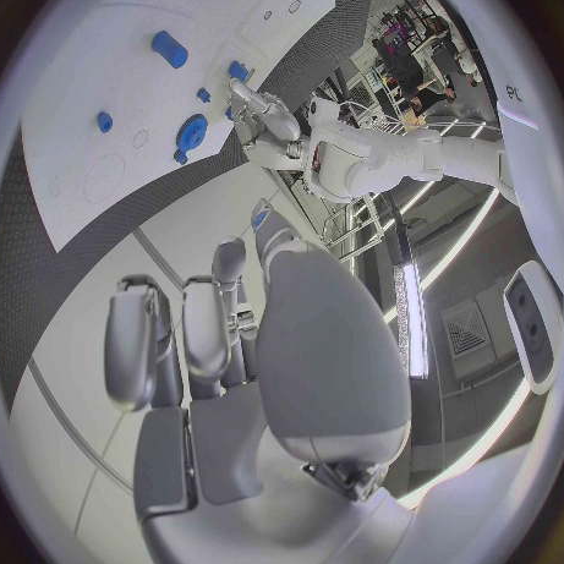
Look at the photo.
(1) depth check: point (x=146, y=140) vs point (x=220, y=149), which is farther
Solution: Point (x=220, y=149).
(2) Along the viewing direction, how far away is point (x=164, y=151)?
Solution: 0.199 meters.
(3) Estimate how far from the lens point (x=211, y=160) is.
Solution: 0.388 meters.
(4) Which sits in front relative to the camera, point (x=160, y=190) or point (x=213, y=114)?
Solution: Point (x=213, y=114).
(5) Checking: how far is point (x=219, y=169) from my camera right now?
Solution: 0.488 meters.
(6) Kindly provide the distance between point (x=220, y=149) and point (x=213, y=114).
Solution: 0.163 meters.
